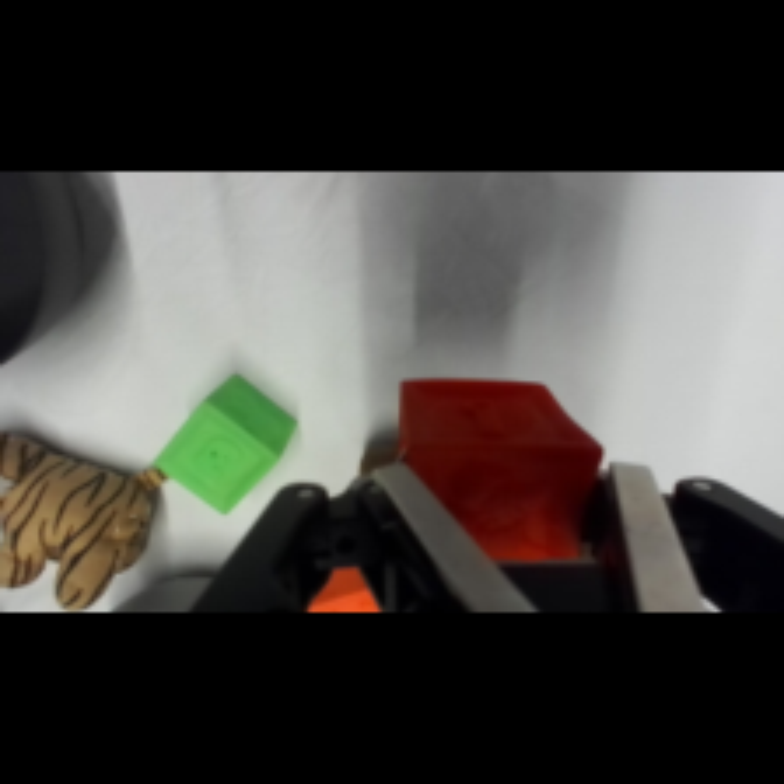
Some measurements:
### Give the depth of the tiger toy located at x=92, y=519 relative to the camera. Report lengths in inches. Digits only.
10

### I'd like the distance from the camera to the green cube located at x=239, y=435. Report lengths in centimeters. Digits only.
24

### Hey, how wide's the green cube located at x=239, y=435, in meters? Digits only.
0.07

